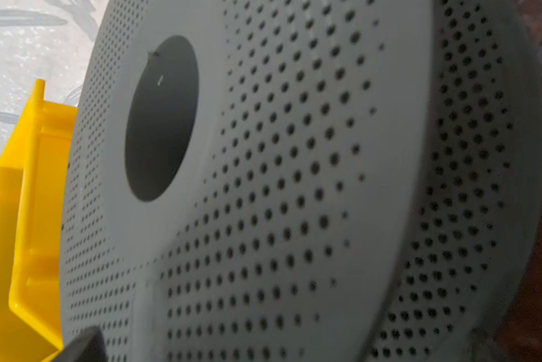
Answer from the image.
[request] In the end effector's frame, what displacement reaches the grey round spool near (482, 194)?
A. left: 62 millimetres, down: 22 millimetres and forward: 29 millimetres
B. left: 62 millimetres, up: 22 millimetres and forward: 29 millimetres
C. right: 62 millimetres, up: 22 millimetres and forward: 29 millimetres
D. right: 62 millimetres, down: 22 millimetres and forward: 29 millimetres
[reply] C
